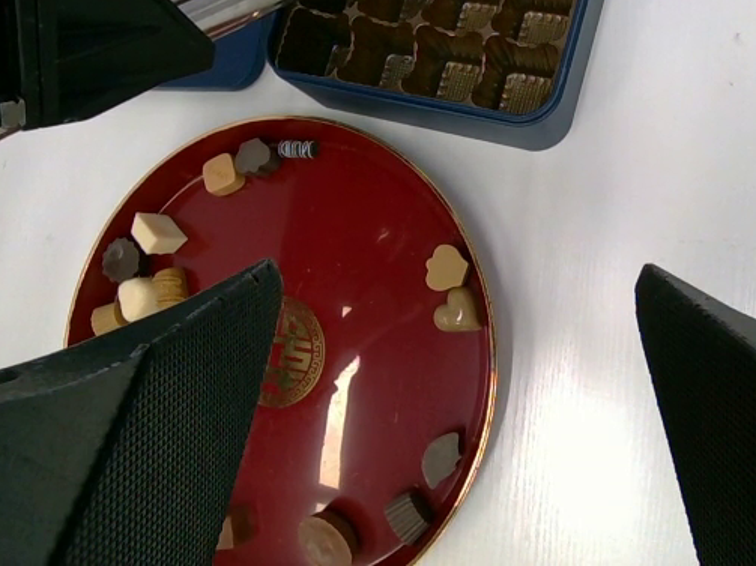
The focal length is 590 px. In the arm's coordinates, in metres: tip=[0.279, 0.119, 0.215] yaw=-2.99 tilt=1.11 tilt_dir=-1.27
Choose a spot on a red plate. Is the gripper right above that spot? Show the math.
Red plate: at (352, 221)
Spot straight below the gripper: (562, 307)
Offset right in the picture ≈ -0.132 m
Offset up in the picture ≈ 0.055 m
Picture right, in the arm's axes = (cos(yaw), sin(yaw)) = (cos(-2.99), sin(-2.99)) = (-0.989, -0.151)
Picture up, in the arm's axes = (-sin(yaw), cos(yaw)) = (0.151, -0.989)
Move = offset right × picture right + offset up × picture up = -0.132 × (-0.989, -0.151) + 0.055 × (0.151, -0.989) = (0.139, -0.034) m
Goal = tip + move = (0.279, 0.119) + (0.139, -0.034) = (0.418, 0.085) m
Length of the move = √(0.139² + (-0.034)²) = 0.143 m
Lined up (within 0.02 m)? 0.143 ≥ 0.02, so no
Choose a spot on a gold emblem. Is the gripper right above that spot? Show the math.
Gold emblem: at (295, 364)
Spot straight below the gripper: (562, 307)
Offset right in the picture ≈ -0.169 m
Offset up in the picture ≈ -0.036 m
Picture right, in the arm's axes = (cos(yaw), sin(yaw)) = (cos(-2.99), sin(-2.99)) = (-0.989, -0.151)
Picture up, in the arm's axes = (-sin(yaw), cos(yaw)) = (0.151, -0.989)
Move = offset right × picture right + offset up × picture up = -0.169 × (-0.989, -0.151) + (-0.036) × (0.151, -0.989) = (0.162, 0.061) m
Goal = tip + move = (0.279, 0.119) + (0.162, 0.061) = (0.441, 0.180) m
Length of the move = √(0.162² + 0.061²) = 0.173 m
Lined up (within 0.02 m)? 0.173 ≥ 0.02, so no
